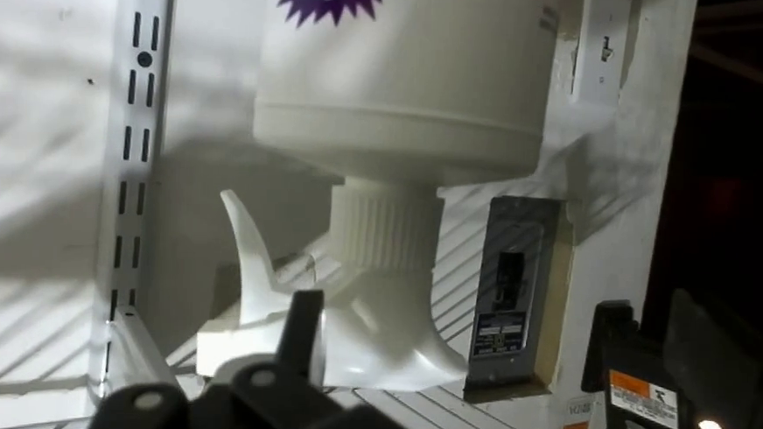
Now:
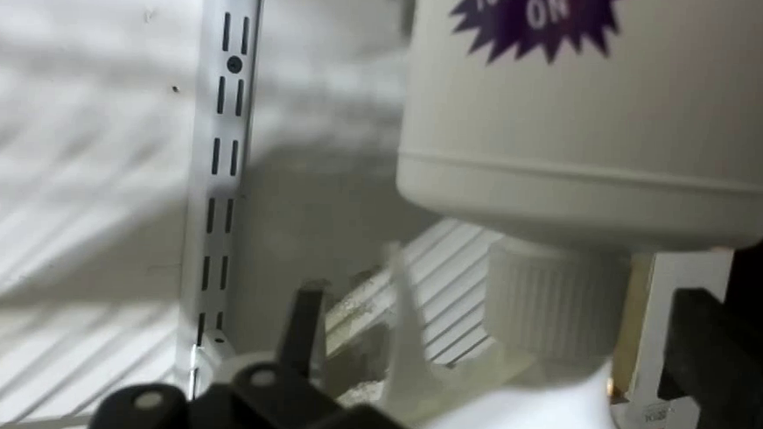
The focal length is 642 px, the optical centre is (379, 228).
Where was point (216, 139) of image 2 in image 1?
[127, 127]
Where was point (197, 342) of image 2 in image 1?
[110, 317]
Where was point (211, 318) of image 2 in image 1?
[124, 294]
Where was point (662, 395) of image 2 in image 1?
[586, 387]
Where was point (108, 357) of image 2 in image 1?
[24, 330]
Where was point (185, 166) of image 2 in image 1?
[100, 153]
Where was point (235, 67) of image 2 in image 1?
[145, 62]
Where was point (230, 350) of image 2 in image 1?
[140, 324]
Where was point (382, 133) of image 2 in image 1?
hidden
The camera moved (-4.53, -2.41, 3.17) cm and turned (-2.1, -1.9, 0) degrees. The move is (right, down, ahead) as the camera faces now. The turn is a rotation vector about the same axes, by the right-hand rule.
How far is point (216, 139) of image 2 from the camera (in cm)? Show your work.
Match in image 1: (127, 127)
Lens distortion: small
With the camera's turn undone = (127, 127) rotated by (2.1, 1.9, 0) degrees = (150, 104)
Disparity in x = 150 - 216 = -66 px
Pixels from centre = 150 - 379 = -229 px
Depth = (focal length * move right - pixels from centre * move ahead) / disparity = (642 * (-4.53) - (-229) * 3.17) / (-66) = (-2908.26 - (-725.93)) / (-66) = -2182.33 / (-66) = 33.1 cm
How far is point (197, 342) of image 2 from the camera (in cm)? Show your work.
Match in image 1: (110, 317)
Lens distortion: small
With the camera's turn undone = (110, 317) rotated by (2.1, 1.9, 0) degrees = (136, 292)
Disparity in x = 136 - 197 = -61 px
Pixels from centre = 136 - 379 = -243 px
Depth = (focal length * move right - pixels from centre * move ahead) / disparity = (642 * (-4.53) - (-243) * 3.17) / (-61) = (-2908.26 - (-770.31)) / (-61) = -2137.95 / (-61) = 35.0 cm
